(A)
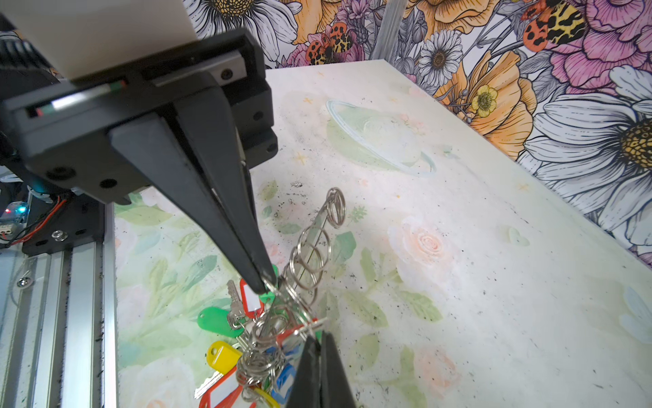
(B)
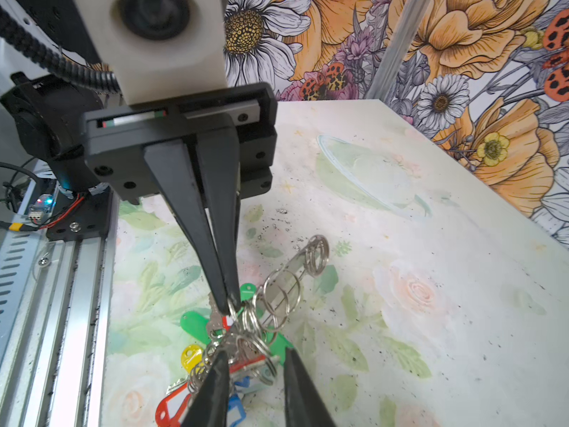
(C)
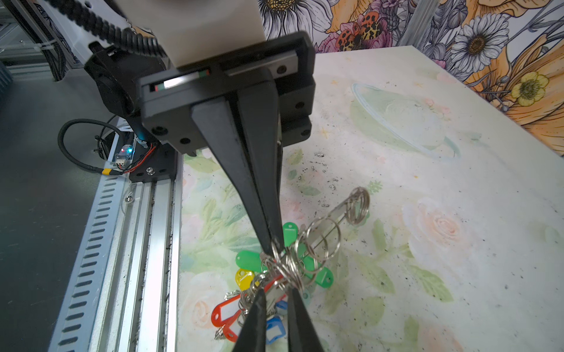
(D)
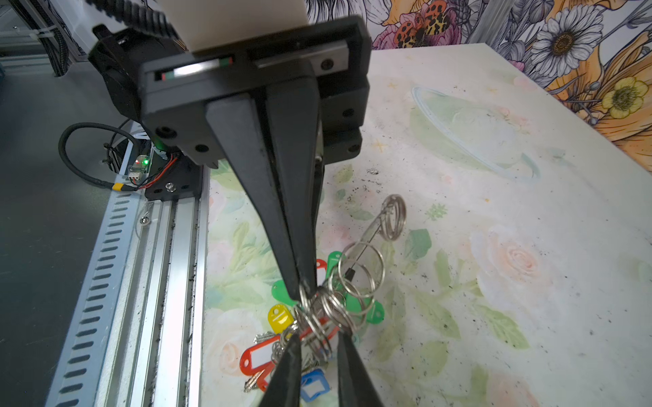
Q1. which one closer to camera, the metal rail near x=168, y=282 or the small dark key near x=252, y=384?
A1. The closer one is the small dark key.

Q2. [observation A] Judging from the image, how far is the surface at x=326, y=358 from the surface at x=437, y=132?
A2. Estimated: 556 mm.

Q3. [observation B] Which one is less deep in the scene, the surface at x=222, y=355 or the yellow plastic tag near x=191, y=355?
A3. It looks like the surface at x=222, y=355 is nearer.

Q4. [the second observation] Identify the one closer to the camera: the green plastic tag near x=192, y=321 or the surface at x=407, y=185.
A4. The closer one is the green plastic tag near x=192, y=321.

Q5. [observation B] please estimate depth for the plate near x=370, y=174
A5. Close to 508 mm.

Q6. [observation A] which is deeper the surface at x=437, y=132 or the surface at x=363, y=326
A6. the surface at x=437, y=132

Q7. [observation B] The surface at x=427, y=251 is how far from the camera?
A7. Around 400 mm.

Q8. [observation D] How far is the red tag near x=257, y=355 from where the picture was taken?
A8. Around 221 mm.

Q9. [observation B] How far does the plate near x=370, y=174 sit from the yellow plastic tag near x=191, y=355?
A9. Just about 436 mm.

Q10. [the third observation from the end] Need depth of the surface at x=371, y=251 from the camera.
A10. It's roughly 375 mm from the lens.

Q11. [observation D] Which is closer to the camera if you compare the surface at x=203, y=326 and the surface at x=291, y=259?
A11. The surface at x=291, y=259 is closest.

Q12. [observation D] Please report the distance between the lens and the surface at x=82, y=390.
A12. The camera is 205 mm from the surface at x=82, y=390.

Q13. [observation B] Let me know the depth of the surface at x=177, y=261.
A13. Its depth is about 295 mm.

